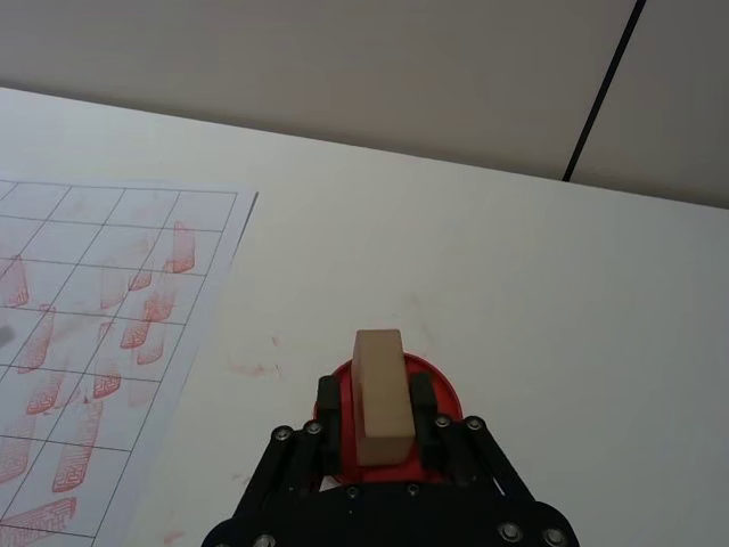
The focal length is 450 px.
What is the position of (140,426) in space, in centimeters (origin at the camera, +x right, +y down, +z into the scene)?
(-10.2, 6.9, 20.0)

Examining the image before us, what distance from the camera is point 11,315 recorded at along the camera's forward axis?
23.2 cm

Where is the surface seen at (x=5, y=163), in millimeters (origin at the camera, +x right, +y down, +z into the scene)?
(-244, -74, 299)

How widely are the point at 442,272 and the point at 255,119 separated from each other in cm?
18.6

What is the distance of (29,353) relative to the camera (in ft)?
0.719

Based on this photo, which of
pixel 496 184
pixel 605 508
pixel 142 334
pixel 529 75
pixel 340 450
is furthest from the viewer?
pixel 496 184

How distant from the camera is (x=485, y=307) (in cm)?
24.5

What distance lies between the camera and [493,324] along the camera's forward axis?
23.9 centimetres

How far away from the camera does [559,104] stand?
279 mm

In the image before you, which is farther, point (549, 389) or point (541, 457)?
point (549, 389)

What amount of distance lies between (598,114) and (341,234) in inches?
7.03

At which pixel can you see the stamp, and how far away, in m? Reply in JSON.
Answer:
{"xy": [378, 393], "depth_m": 0.158}

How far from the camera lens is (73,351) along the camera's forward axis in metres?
0.221

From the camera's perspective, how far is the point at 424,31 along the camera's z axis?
0.872 feet

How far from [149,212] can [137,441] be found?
5.65 inches

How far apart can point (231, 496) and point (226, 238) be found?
0.143 metres

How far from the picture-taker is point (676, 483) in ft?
0.626

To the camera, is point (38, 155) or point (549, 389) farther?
point (38, 155)
